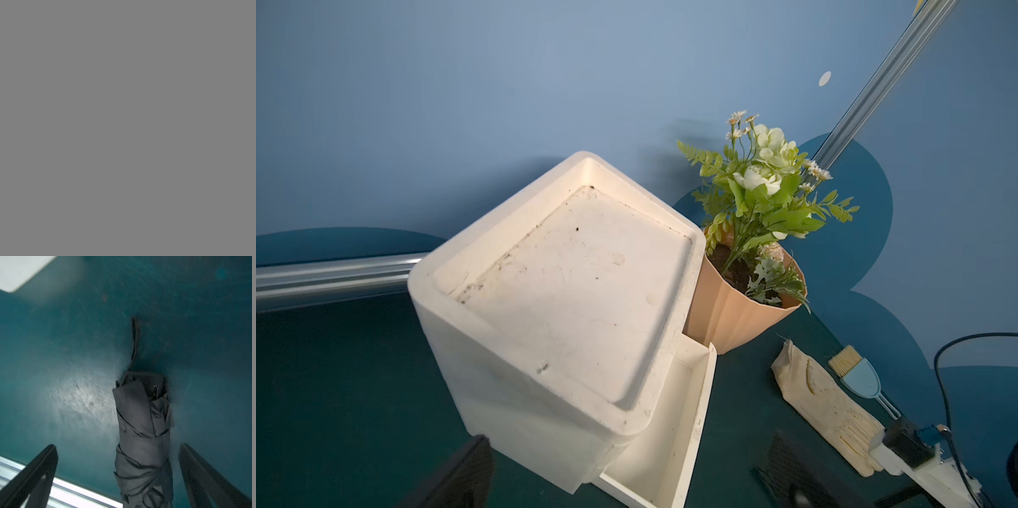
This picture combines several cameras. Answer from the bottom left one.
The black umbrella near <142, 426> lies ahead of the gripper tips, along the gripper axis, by 49 millimeters.
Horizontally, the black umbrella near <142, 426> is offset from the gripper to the right.
